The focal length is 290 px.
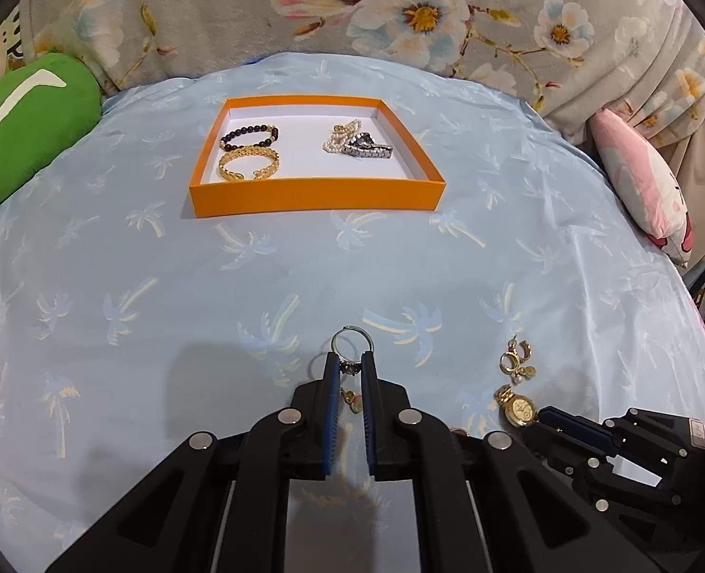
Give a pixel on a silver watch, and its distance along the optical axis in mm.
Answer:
(369, 148), 289 mm

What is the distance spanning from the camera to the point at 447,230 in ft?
0.786

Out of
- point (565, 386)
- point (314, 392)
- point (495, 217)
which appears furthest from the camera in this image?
point (495, 217)

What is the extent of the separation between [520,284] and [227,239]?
0.772 ft

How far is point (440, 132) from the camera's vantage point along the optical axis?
36.0 cm

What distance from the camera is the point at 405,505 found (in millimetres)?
113

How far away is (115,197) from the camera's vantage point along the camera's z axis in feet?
0.684

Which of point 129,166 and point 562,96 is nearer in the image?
point 129,166

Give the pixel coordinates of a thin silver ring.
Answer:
(352, 342)

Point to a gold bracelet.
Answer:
[249, 165]

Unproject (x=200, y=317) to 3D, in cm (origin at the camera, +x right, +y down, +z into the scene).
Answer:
(-9.1, 1.9, 15.7)

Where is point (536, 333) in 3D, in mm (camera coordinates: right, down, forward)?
(140, 36, 188)

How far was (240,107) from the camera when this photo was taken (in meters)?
0.306

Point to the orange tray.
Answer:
(316, 196)

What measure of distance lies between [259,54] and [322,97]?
22.6 centimetres

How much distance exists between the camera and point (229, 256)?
0.615 feet

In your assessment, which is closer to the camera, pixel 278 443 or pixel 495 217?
pixel 278 443

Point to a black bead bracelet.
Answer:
(250, 135)

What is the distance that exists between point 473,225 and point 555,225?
134 mm

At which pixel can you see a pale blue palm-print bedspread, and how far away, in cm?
(160, 279), 16.7 cm

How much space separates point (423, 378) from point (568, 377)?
12.4 cm

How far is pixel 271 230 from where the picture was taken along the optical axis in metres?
0.208

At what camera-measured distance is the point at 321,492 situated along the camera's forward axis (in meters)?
0.113
